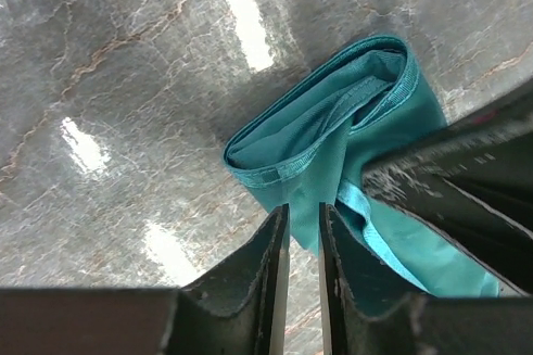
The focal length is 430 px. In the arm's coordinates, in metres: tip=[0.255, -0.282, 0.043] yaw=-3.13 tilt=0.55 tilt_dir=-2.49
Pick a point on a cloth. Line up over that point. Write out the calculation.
Cloth: pixel (365, 105)
Where the gripper would land: (290, 198)
Offset right in the image ~ 0.032 m
Offset up in the image ~ 0.030 m
Image right, in the arm's axes = (cos(yaw), sin(yaw)) = (cos(-3.13), sin(-3.13)) = (-1.000, -0.012)
Image up, in the arm's axes = (-sin(yaw), cos(yaw)) = (0.012, -1.000)
Move = offset right * image right + offset up * image up = 0.032 * (-1.000, -0.012) + 0.030 * (0.012, -1.000) = (-0.032, -0.030) m
New position = tip + move = (0.255, -0.282) + (-0.032, -0.030) = (0.223, -0.312) m
Distance to move = sqrt((-0.032)**2 + (-0.030)**2) = 0.044 m
Lined up before the move (within 0.02 m)? 0.044 >= 0.02, so no
